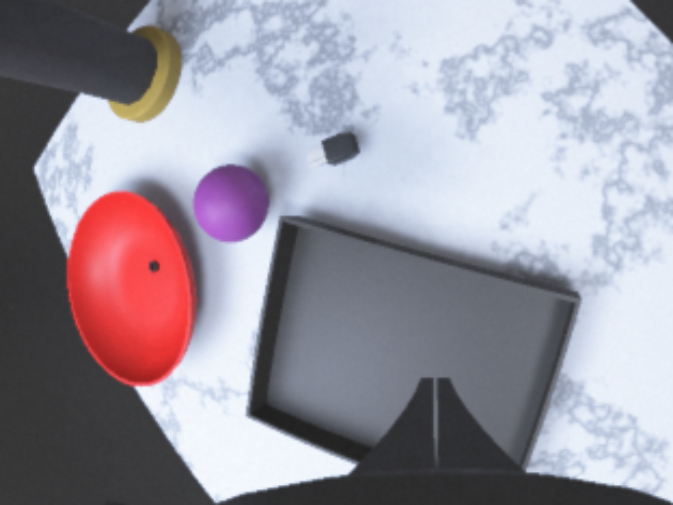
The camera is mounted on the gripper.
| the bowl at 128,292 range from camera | 43.8 centimeters |
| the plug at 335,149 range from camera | 32.9 centimeters |
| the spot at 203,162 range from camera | 39.5 centimeters |
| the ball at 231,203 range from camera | 32.4 centimeters |
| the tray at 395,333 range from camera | 33.3 centimeters |
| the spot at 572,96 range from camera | 27.5 centimeters |
